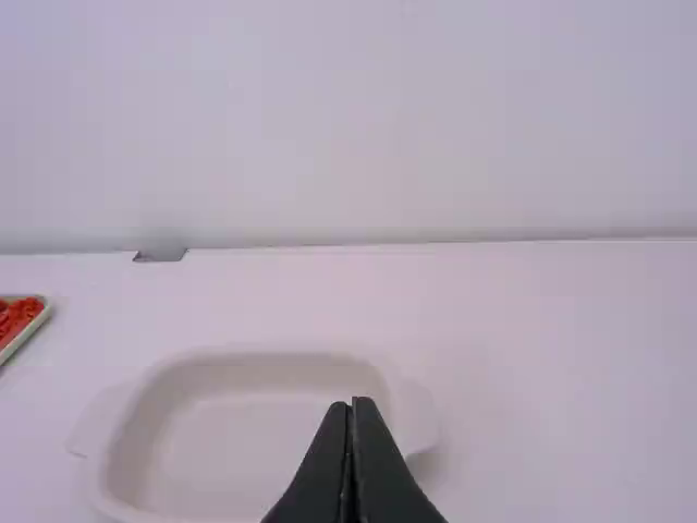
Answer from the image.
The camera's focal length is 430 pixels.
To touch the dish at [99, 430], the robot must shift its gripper 16.3 centimeters to the left, 14.2 centimeters down and 12.9 centimeters forward.
